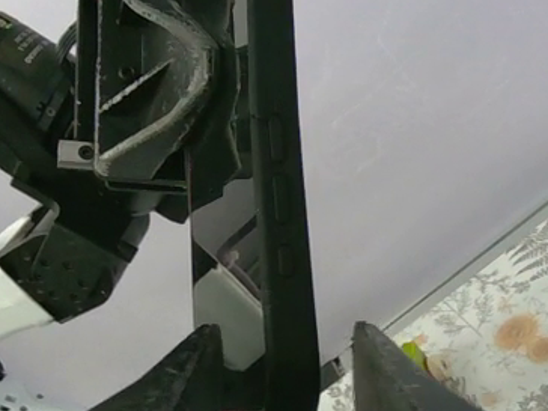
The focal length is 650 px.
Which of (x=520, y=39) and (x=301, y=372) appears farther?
(x=520, y=39)

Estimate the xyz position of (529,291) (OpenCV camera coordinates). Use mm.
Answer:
(261, 88, 654)

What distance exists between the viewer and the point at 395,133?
778 millimetres

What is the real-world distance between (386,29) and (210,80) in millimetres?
595

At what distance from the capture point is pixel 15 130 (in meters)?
0.34

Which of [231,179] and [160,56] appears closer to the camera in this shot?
[231,179]

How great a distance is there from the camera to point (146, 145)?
21.8cm

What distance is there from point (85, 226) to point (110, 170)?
0.13 metres

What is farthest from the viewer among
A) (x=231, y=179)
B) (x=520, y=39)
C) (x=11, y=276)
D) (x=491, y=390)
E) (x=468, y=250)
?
(x=468, y=250)

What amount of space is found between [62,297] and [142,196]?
0.09 meters

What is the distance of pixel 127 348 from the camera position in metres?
0.82

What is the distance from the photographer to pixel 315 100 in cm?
75.3

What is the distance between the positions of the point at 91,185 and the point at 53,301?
0.261ft

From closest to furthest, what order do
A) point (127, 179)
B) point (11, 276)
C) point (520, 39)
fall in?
1. point (127, 179)
2. point (11, 276)
3. point (520, 39)

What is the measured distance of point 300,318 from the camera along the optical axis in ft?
0.46

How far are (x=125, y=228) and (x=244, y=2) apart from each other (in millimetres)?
228

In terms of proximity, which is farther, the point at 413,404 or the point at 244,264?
the point at 244,264

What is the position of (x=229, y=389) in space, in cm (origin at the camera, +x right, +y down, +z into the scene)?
(-1.1, 4.5, 15.8)

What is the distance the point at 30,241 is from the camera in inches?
14.34

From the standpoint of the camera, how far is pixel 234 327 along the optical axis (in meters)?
0.16

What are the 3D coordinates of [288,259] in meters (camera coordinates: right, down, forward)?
(0.003, 0.012, 0.142)

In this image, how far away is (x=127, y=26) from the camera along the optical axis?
25.4 centimetres

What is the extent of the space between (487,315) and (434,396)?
24.09 inches
